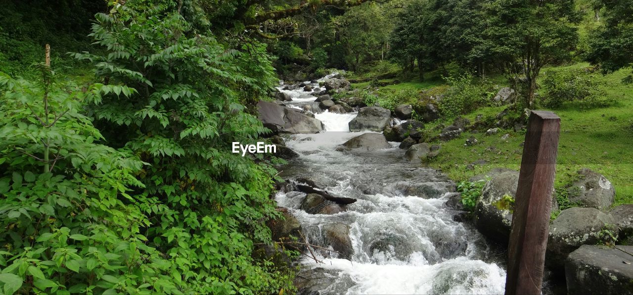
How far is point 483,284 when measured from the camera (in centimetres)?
655

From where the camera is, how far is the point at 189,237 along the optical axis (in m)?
4.59

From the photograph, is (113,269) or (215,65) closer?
(113,269)

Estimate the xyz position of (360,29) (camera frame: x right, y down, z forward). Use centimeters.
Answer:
(544, -1445, 4112)

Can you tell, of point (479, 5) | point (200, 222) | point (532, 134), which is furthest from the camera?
point (479, 5)

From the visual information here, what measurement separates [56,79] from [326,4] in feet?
28.6

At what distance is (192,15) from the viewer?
24.8 ft

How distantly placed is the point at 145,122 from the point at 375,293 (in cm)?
509

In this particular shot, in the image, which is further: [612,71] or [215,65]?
[612,71]

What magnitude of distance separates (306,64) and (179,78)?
39.0m

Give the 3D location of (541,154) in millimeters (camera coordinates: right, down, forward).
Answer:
(2067, 66, 3074)

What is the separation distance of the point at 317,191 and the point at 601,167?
8621 mm

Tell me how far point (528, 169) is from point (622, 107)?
17414 millimetres

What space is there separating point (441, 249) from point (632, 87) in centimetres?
1789

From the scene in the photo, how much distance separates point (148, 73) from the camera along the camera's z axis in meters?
5.09

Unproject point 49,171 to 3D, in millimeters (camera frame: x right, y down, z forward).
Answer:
(-2702, 243, 3387)

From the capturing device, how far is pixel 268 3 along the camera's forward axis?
76.1 ft

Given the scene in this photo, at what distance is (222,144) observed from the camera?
5.65 m

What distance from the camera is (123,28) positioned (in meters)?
4.95

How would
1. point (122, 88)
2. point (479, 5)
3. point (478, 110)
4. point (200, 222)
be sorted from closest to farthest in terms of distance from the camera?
point (122, 88)
point (200, 222)
point (478, 110)
point (479, 5)

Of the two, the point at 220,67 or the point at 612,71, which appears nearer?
the point at 220,67

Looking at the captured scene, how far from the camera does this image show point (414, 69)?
34.4 metres

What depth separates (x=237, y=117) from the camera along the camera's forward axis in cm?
541
